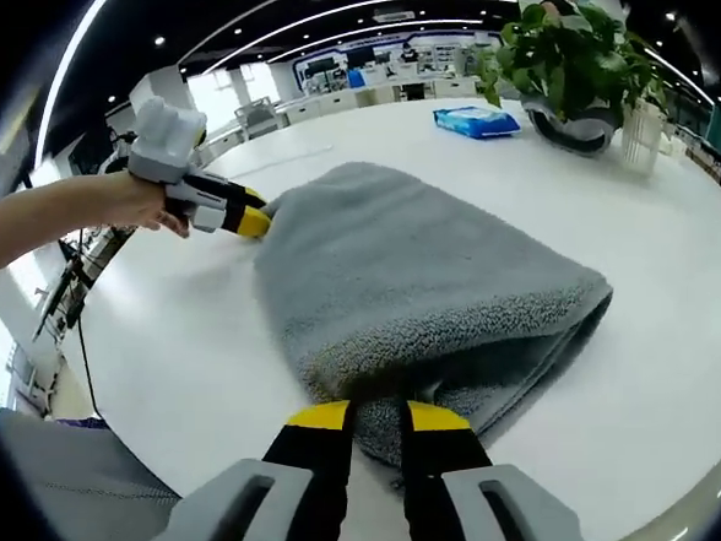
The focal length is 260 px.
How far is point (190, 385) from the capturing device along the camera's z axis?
15.8 centimetres

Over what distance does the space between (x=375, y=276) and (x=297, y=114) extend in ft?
9.19

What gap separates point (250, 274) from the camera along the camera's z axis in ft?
0.79

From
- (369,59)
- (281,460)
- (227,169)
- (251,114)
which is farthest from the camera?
(369,59)

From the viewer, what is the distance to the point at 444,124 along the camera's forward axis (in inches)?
17.80

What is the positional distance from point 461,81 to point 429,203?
2.61 meters

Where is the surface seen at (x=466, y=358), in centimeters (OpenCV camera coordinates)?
(4.9, 4.1, 10.7)

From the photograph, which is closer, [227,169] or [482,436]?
[482,436]

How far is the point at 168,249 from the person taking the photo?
0.37 meters

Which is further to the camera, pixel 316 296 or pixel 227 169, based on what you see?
pixel 227 169

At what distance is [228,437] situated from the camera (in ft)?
0.40

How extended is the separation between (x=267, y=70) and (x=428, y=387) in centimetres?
714.4

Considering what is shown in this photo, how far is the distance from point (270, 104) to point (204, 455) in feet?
9.51

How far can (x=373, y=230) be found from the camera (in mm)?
188

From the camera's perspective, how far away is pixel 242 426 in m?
0.13

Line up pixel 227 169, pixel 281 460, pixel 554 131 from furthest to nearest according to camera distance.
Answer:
pixel 227 169 > pixel 554 131 > pixel 281 460

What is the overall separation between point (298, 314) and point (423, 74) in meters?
3.24

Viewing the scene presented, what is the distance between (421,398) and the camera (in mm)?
101

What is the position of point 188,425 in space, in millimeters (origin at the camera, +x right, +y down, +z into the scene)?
(-128, 110, 132)

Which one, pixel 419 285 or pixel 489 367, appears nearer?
pixel 489 367

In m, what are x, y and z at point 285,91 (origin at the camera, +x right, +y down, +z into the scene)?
(-1.943, -4.519, 5.174)

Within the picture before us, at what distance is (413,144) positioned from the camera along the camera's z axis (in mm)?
416

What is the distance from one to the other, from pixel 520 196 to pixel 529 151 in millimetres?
176
